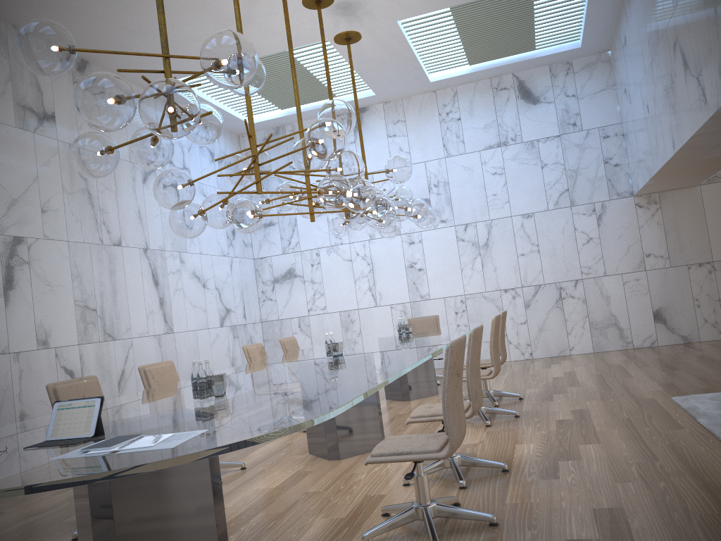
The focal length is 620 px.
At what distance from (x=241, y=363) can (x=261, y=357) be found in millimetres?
4226

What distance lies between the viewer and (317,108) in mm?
11476

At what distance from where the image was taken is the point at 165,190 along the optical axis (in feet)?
13.9

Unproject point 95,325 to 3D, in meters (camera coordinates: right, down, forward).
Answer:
(-3.30, 0.68, 7.76)

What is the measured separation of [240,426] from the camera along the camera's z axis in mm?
2321

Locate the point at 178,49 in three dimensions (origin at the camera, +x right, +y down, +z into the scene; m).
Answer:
(-2.44, -2.96, 8.38)

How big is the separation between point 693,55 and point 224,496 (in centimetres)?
560

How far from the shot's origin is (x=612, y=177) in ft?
34.4

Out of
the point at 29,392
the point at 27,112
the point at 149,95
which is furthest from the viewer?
the point at 27,112

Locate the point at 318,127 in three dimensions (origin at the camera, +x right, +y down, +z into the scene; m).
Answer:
(-0.28, -0.94, 4.11)

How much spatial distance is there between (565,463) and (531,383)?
3862 millimetres

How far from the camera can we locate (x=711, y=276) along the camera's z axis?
10.0 m

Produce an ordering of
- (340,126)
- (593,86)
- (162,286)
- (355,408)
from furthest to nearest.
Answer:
(593,86) > (162,286) > (355,408) > (340,126)

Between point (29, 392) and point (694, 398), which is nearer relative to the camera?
point (694, 398)

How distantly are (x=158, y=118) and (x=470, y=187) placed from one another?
8.82 m

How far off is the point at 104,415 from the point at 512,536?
2.19 m

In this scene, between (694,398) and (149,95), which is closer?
(149,95)

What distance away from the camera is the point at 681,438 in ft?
14.7

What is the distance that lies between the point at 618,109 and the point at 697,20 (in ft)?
16.9

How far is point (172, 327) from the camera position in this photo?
9347 millimetres

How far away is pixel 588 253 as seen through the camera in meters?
10.6

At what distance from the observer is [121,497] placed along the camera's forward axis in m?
2.56

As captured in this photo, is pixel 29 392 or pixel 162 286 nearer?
pixel 29 392
